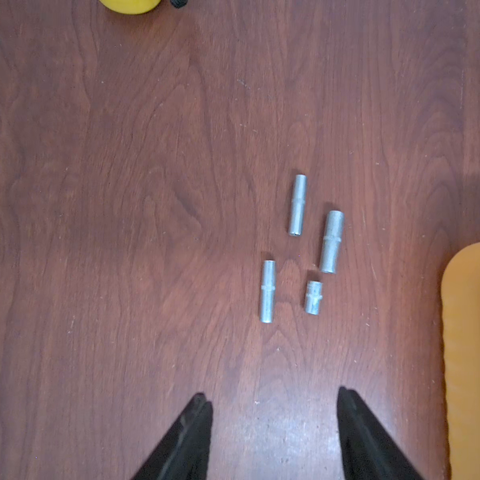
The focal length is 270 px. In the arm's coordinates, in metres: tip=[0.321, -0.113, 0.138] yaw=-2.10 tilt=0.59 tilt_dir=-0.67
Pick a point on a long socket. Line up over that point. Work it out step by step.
Long socket: at (268, 269)
Spot straight below the gripper: (264, 326)
Gap right in the image ≈ 0.003 m
Gap up in the image ≈ 0.045 m
Image right, in the arm's axes = (cos(yaw), sin(yaw)) = (cos(-2.10), sin(-2.10)) = (-0.505, -0.863)
Image up, in the arm's axes = (-sin(yaw), cos(yaw)) = (0.863, -0.505)
Move = gap right × image right + gap up × image up = 0.003 × (-0.505, -0.863) + 0.045 × (0.863, -0.505) = (0.037, -0.025) m
New position = tip + move = (0.321, -0.113) + (0.037, -0.025) = (0.358, -0.138) m
Distance to move = √(0.037² + (-0.025)²) = 0.045 m
Already lined up (within 0.02 m)? 0.045 ≥ 0.02, so no
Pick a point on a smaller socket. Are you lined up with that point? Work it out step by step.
Smaller socket: at (313, 295)
Spot straight below the gripper: (264, 326)
Gap right in the image ≈ 0.039 m
Gap up in the image ≈ 0.024 m
Image right, in the arm's axes = (cos(yaw), sin(yaw)) = (cos(-2.10), sin(-2.10)) = (-0.505, -0.863)
Image up, in the arm's axes = (-sin(yaw), cos(yaw)) = (0.863, -0.505)
Move = gap right × image right + gap up × image up = 0.039 × (-0.505, -0.863) + 0.024 × (0.863, -0.505) = (0.001, -0.046) m
New position = tip + move = (0.321, -0.113) + (0.001, -0.046) = (0.322, -0.159) m
Distance to move = √(0.001² + (-0.046)²) = 0.046 m
Lined up (within 0.02 m)? 0.046 ≥ 0.02, so no
